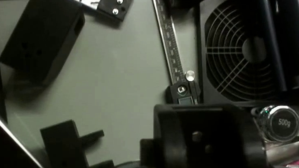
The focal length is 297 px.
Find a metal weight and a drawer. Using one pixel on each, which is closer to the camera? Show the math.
Metal weight: pixel (282, 124), depth ≈ 27.7 cm
Drawer: pixel (114, 75), depth ≈ 32.2 cm
Comparison: 27.7 < 32.2
Answer: metal weight
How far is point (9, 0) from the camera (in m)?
0.311
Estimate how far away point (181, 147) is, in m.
0.131
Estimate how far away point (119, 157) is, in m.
0.319
